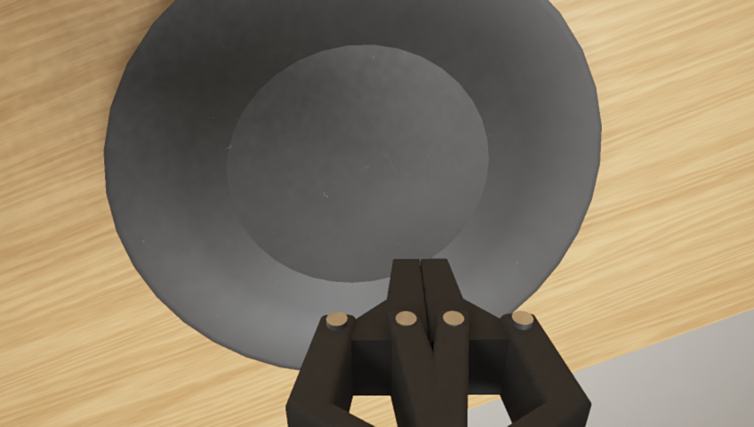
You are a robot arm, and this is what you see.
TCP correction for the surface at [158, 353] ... 122 millimetres to the left, 116 millimetres down.
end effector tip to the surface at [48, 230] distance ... 181 millimetres.
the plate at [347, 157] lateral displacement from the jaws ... 24 millimetres to the left.
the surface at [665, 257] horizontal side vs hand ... Right.
